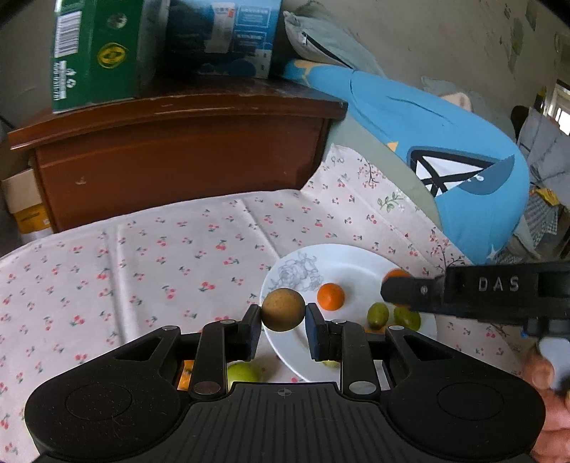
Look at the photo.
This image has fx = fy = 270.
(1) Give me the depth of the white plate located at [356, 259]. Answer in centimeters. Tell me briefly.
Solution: The white plate located at [356, 259] sits 34.5 cm from the camera.
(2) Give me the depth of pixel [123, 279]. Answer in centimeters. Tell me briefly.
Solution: Pixel [123, 279] sits 26.2 cm from the camera.
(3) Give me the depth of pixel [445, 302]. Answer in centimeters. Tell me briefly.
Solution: Pixel [445, 302] sits 11.1 cm from the camera.
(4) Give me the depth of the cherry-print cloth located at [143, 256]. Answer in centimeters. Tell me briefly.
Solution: The cherry-print cloth located at [143, 256] sits 29.2 cm from the camera.
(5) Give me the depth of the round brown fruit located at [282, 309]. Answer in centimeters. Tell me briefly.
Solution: The round brown fruit located at [282, 309] sits 14.6 cm from the camera.
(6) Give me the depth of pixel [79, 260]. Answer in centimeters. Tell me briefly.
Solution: Pixel [79, 260] sits 26.4 cm from the camera.
